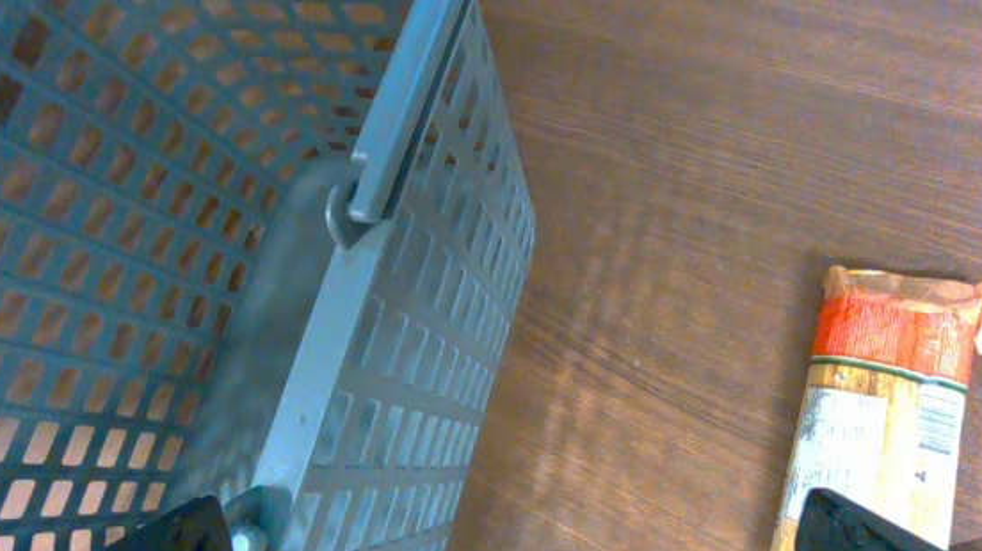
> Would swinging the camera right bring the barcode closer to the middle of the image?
Yes
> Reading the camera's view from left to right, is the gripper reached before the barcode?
Yes
